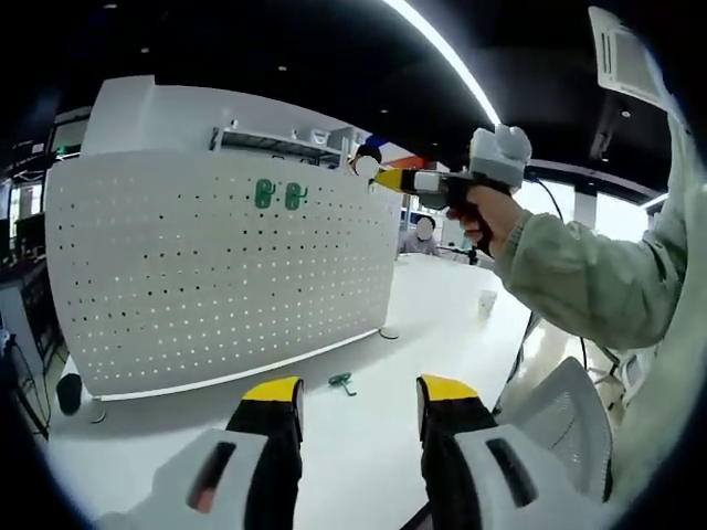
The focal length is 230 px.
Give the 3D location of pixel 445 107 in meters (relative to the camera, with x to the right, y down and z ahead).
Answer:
(1.330, -2.442, 2.712)

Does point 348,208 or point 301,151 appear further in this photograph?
point 301,151

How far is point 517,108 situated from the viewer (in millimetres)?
2107

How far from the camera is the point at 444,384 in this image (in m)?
0.090

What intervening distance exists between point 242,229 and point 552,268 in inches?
15.35

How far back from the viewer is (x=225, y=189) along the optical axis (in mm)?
275

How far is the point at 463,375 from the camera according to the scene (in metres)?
0.424

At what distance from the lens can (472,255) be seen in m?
2.148

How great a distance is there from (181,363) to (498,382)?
59.9 centimetres

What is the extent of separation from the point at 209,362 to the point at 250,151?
275.8 cm

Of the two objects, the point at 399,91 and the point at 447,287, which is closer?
the point at 447,287

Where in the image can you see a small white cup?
(484, 300)

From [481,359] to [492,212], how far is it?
424mm

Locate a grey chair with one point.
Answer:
[563,420]

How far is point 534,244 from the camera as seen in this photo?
0.588 feet

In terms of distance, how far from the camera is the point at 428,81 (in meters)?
2.107

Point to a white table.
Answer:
(442, 320)

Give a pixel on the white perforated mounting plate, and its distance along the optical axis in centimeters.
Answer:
(221,276), 30.1 centimeters

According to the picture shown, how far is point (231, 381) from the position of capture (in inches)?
13.17

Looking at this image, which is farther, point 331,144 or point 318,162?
point 318,162

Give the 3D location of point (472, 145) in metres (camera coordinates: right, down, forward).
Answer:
(0.130, -0.141, 0.215)
